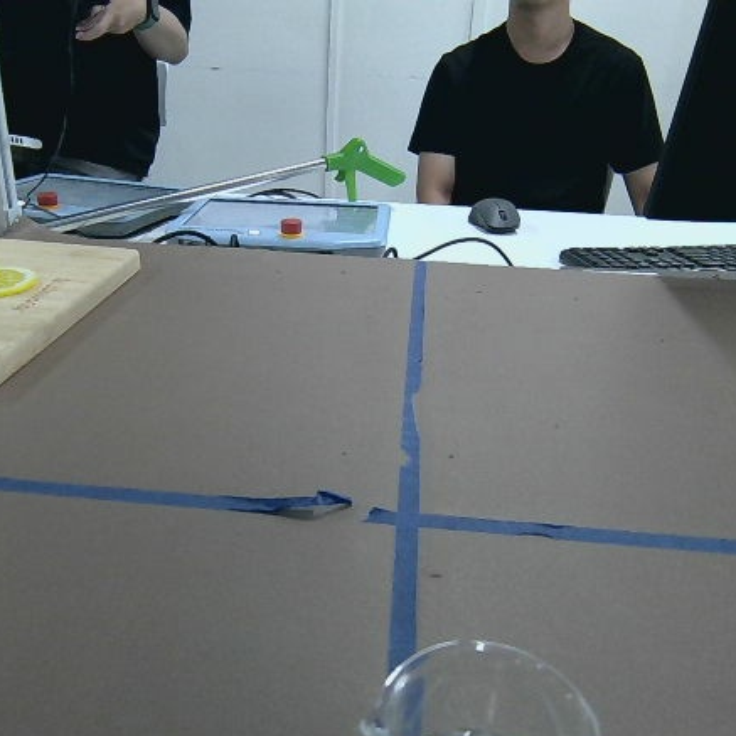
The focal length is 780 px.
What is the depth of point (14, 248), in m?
0.628
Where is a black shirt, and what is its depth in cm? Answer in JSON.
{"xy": [541, 103], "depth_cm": 160.9}
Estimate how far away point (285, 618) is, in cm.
28.9
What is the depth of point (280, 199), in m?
1.196
